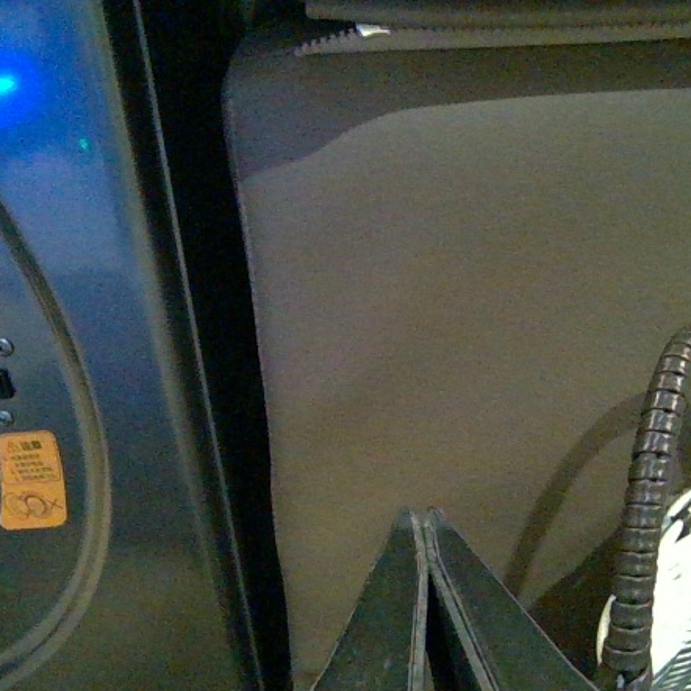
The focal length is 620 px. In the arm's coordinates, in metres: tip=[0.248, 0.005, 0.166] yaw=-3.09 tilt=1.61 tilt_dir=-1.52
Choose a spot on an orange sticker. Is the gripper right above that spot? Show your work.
Orange sticker: at (33, 491)
Where the gripper would land: (401, 522)
Error right in the picture: about -0.173 m
Error up in the picture: about 0.170 m
Picture right, in the arm's axes = (cos(yaw), sin(yaw)) = (cos(-3.09), sin(-3.09)) = (-0.999, -0.052)
Picture up, in the arm's axes = (-sin(yaw), cos(yaw)) = (0.052, -0.999)
Move = error right * picture right + error up * picture up = -0.173 * (-0.999, -0.052) + 0.170 * (0.052, -0.999) = (0.182, -0.161) m
New position = tip + move = (0.248, 0.005) + (0.182, -0.161) = (0.430, -0.156) m
Length of the move = sqrt(0.182^2 + (-0.161)^2) = 0.243 m
Lined up (within 0.02 m)? 0.243 >= 0.02, so no
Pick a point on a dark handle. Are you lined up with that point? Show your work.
Dark handle: at (624, 671)
Where the gripper would land: (401, 522)
Error right in the picture: about 0.065 m
Error up in the picture: about 0.036 m (as if seen from straight overhead; perspective puts the point's pixel below the landing spot)
Picture right, in the arm's axes = (cos(yaw), sin(yaw)) = (cos(-3.09), sin(-3.09)) = (-0.999, -0.052)
Picture up, in the arm's axes = (-sin(yaw), cos(yaw)) = (0.052, -0.999)
Move = error right * picture right + error up * picture up = 0.065 * (-0.999, -0.052) + 0.036 * (0.052, -0.999) = (-0.063, -0.039) m
New position = tip + move = (0.248, 0.005) + (-0.063, -0.039) = (0.185, -0.034) m
Length of the move = sqrt((-0.063)^2 + (-0.039)^2) = 0.074 m
Lined up (within 0.02 m)? 0.074 >= 0.02, so no
